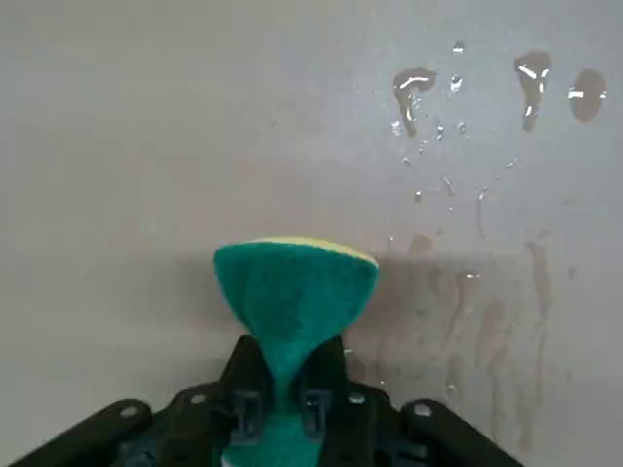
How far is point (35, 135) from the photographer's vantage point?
0.184m

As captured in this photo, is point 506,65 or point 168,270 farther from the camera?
point 168,270

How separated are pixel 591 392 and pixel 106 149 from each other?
238 millimetres

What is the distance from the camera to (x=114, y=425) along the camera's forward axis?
0.295 feet

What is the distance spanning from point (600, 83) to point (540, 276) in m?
0.077

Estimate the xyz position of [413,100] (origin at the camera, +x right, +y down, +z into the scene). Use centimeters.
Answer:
(4.0, -5.6, 15.3)

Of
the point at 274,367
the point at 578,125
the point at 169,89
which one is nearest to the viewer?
the point at 274,367

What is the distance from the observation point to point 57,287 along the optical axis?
0.191m

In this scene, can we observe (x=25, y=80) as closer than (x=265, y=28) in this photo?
No

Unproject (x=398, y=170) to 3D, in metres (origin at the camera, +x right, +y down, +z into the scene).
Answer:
(0.035, -0.028, 0.156)

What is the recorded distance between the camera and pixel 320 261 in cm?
12.6

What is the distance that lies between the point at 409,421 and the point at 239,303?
6.3 cm

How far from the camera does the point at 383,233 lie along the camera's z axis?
0.160m

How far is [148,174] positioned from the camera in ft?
0.578

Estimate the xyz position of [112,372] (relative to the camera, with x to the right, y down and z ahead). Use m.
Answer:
(-0.103, 0.069, 0.190)

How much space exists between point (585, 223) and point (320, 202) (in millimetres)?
105

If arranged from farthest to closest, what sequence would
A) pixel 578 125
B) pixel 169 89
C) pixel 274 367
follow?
pixel 169 89, pixel 578 125, pixel 274 367

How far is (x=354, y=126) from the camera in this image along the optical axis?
158 millimetres

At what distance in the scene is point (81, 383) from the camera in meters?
0.194

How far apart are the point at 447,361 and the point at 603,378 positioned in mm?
60

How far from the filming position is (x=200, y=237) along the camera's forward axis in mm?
175

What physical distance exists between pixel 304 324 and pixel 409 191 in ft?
0.236

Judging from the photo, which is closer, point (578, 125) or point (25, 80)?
point (578, 125)
